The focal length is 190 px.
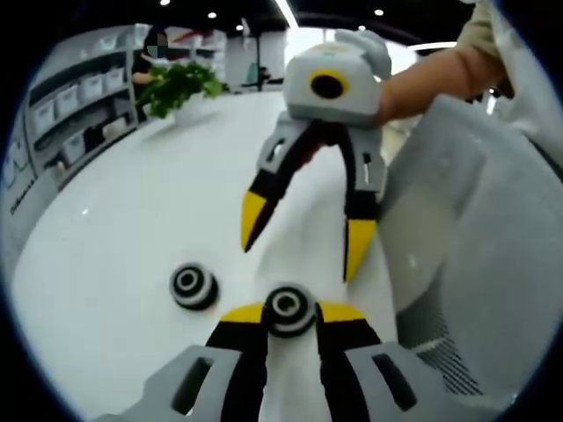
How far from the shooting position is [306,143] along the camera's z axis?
0.534ft

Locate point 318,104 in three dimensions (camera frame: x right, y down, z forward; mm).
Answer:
(22, -85, 122)

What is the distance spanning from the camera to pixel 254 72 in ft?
4.842

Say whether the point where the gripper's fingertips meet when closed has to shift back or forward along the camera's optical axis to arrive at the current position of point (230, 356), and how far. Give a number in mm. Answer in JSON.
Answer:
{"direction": "back", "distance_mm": 64}

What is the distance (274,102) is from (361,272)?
0.990m

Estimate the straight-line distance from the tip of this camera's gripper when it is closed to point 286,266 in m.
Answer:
0.058

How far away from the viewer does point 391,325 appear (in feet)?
0.405

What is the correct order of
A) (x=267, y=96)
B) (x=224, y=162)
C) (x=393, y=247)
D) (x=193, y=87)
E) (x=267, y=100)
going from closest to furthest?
(x=393, y=247)
(x=224, y=162)
(x=193, y=87)
(x=267, y=100)
(x=267, y=96)

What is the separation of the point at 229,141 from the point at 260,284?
14.99 inches

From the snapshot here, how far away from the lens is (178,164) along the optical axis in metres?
0.340

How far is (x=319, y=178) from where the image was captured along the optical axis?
0.285 meters

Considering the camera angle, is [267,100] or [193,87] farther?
[267,100]

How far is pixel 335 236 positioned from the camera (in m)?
0.201

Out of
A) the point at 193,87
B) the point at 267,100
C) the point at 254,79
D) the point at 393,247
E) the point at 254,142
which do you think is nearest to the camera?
the point at 393,247

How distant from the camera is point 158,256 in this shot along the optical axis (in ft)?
0.570

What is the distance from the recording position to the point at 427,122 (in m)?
0.172

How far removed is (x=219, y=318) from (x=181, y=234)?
0.117 meters

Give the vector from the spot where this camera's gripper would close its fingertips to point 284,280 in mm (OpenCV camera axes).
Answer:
(-7, 0, 46)

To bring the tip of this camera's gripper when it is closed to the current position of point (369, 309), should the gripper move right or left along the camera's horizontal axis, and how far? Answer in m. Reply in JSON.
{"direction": "right", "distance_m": 0.066}

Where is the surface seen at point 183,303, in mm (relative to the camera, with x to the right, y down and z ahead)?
(-85, 71, 122)

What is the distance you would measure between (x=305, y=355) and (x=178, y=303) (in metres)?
0.112

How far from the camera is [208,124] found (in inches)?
22.87

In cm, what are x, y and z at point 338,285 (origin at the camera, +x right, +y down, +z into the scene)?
(4.5, 6.3, 15.7)

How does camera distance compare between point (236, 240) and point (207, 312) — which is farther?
point (236, 240)

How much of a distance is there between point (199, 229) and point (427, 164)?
0.979 ft

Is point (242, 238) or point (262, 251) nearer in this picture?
point (242, 238)

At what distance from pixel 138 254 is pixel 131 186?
0.717ft
